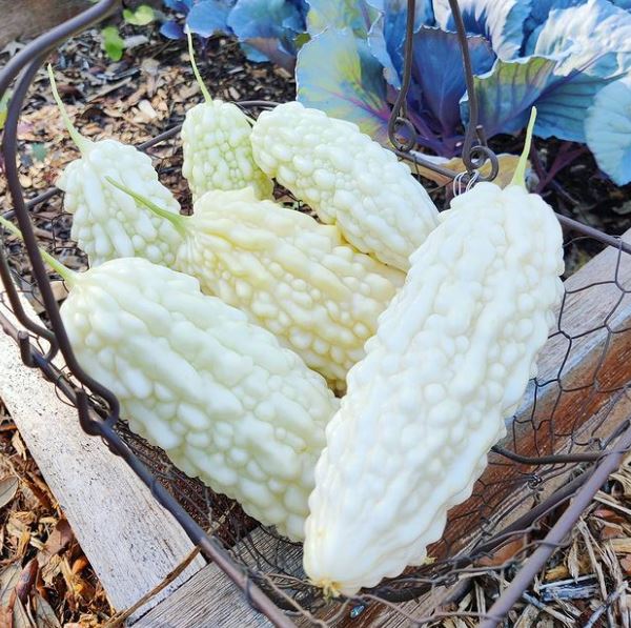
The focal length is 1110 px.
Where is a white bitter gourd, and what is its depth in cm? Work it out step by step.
Pixel: (434, 384)
Edges: (333, 590), (531, 123)
Apparent size = √((531 − 333)² + (590 − 123)²) = 507 px
Actual size ≈ 19.6 cm
Distance = focal length × actual size ÷ apparent size = 1110 × 19.6 ÷ 507 = 42.9 cm
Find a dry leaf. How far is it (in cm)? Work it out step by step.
Pixel: (56, 542)
Edges: (39, 565), (68, 524)
Apparent size = √((68 − 39)² + (565 − 524)²) = 50 px
Actual size ≈ 2.8 cm
Distance = focal length × actual size ÷ apparent size = 1110 × 2.8 ÷ 50 = 62.2 cm
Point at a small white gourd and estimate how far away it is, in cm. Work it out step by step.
Pixel: (109, 204)
Edges: (48, 65), (156, 263)
Apparent size = √((156 − 48)² + (263 − 65)²) = 226 px
Actual size ≈ 10.7 cm
Distance = focal length × actual size ÷ apparent size = 1110 × 10.7 ÷ 226 = 52.6 cm
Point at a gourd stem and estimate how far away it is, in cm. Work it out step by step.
Pixel: (66, 118)
Edges: (48, 63), (83, 152)
Apparent size = √((83 − 48)² + (152 − 63)²) = 96 px
Actual size ≈ 4.6 cm
Distance = focal length × actual size ÷ apparent size = 1110 × 4.6 ÷ 96 = 53.2 cm
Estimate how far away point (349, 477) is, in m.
0.41
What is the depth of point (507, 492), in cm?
54.8
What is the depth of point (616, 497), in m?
0.60
